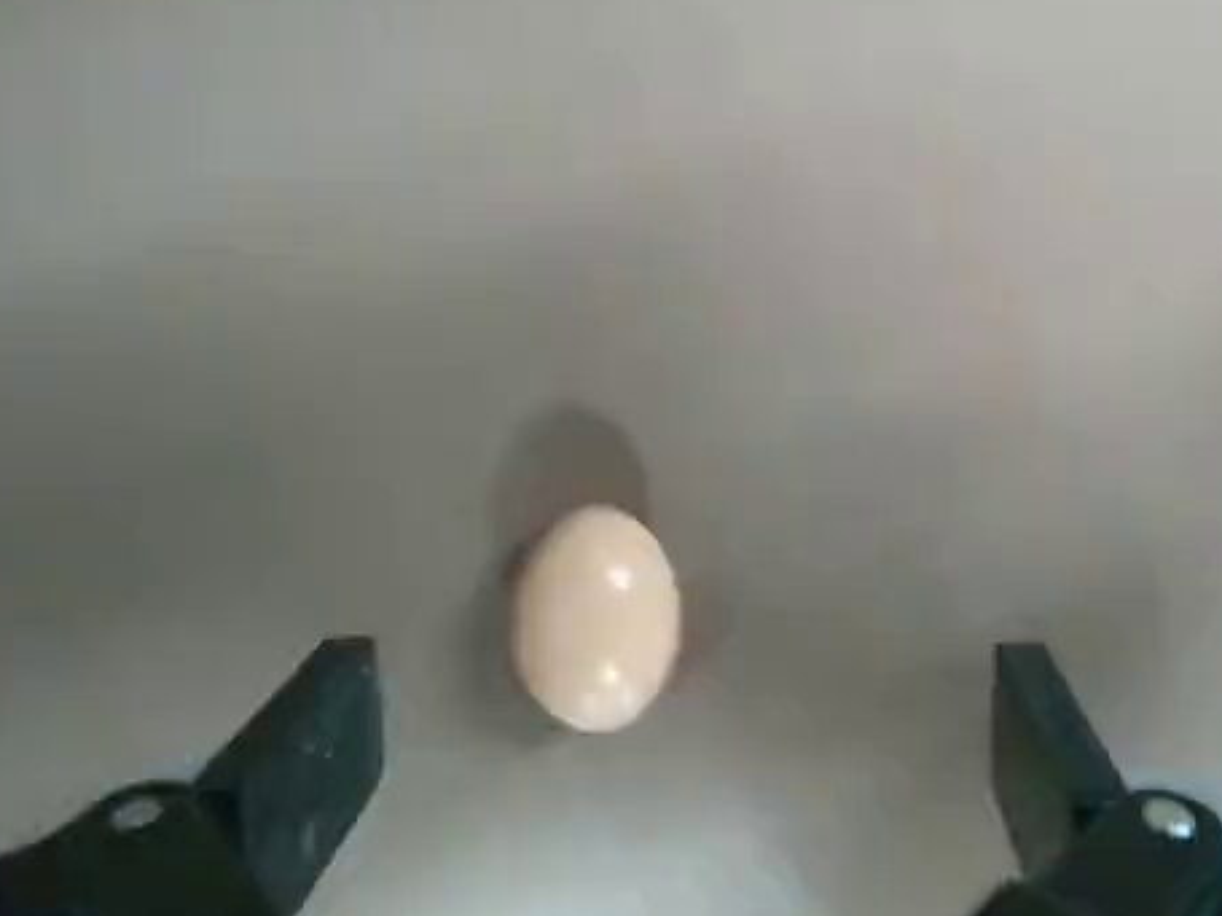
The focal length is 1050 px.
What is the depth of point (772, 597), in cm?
29.6
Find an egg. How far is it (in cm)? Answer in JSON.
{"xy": [597, 629], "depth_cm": 24.8}
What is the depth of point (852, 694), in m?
0.310
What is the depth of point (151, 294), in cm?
23.6
